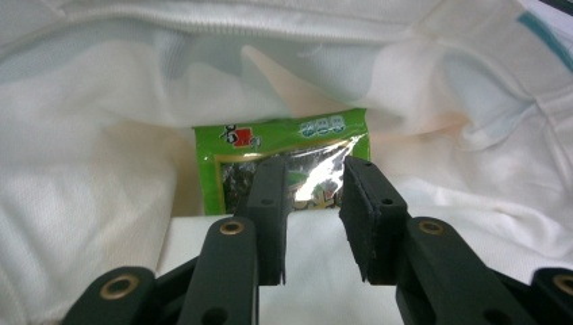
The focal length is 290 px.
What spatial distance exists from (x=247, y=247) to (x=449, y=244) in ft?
0.15

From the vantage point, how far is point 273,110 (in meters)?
0.18

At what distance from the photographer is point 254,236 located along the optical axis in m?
0.07

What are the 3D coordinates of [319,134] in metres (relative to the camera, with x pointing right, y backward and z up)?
(0.021, -0.190, 0.018)

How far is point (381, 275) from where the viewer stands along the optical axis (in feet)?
0.26

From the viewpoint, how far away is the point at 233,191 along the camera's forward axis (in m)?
0.18

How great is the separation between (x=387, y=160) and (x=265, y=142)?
108 millimetres

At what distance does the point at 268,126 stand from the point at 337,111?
0.05 meters

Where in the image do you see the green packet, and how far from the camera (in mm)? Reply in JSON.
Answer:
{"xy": [297, 132], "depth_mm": 189}

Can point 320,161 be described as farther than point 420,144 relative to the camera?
No

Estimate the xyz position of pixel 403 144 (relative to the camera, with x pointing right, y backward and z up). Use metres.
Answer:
(0.096, -0.242, 0.015)

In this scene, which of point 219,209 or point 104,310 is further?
point 219,209

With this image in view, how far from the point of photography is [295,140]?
0.621ft

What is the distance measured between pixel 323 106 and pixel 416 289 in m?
0.14

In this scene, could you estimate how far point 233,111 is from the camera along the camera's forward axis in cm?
17.0

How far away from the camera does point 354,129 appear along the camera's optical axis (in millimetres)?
193

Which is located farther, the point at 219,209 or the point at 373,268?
the point at 219,209

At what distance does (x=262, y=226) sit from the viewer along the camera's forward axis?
0.257 ft
